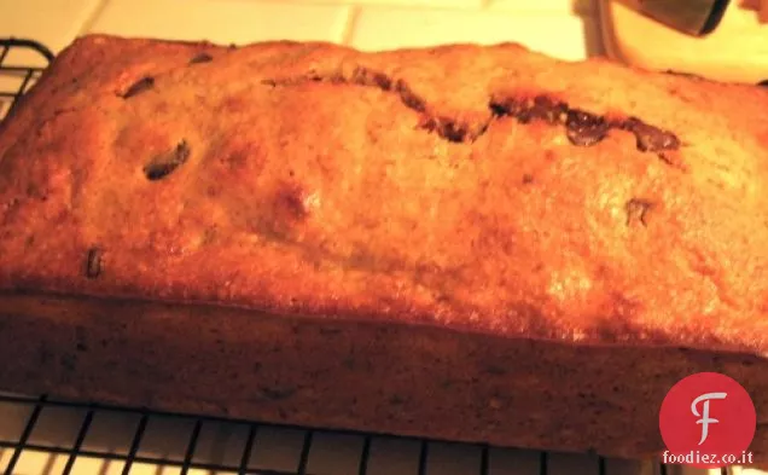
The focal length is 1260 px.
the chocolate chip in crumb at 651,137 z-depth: 0.332 m
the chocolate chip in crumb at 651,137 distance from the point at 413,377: 0.089 m
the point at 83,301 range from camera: 0.324 m
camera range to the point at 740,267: 0.309 m
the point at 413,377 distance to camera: 0.324 m
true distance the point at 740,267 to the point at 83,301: 0.166 m
